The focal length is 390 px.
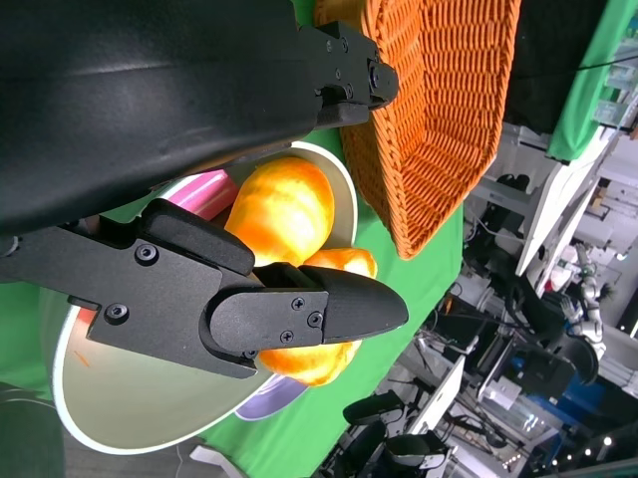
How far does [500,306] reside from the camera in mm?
2806

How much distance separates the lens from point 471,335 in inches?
126.89

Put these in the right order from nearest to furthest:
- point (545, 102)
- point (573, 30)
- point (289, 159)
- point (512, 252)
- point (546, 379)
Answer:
1. point (289, 159)
2. point (573, 30)
3. point (545, 102)
4. point (512, 252)
5. point (546, 379)

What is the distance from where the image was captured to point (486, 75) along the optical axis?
0.398 m

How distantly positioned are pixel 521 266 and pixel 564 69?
0.866 m

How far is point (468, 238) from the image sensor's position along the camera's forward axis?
2002 mm

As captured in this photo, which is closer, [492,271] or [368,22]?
[368,22]

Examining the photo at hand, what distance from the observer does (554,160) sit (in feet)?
3.313

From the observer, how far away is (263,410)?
46.5cm

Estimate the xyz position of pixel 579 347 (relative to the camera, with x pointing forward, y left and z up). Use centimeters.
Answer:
(185.3, -122.0, -51.7)

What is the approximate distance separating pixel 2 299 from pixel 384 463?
0.336m

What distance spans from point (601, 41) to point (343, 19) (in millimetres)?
729

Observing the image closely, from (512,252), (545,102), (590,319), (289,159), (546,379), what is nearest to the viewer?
(289,159)

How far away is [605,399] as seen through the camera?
13.839 ft

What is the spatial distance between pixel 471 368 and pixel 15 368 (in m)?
3.788

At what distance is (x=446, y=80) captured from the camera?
1.383 feet

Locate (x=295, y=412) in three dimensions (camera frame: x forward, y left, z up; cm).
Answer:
(60.4, 4.8, -26.9)

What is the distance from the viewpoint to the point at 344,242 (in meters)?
0.300

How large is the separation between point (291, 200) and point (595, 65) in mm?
855

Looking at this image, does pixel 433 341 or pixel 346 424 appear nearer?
pixel 346 424

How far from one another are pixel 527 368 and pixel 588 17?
11.141 feet

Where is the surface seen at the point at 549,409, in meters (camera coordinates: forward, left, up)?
(4.500, -2.614, -1.990)

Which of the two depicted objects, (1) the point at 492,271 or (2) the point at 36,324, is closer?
(2) the point at 36,324
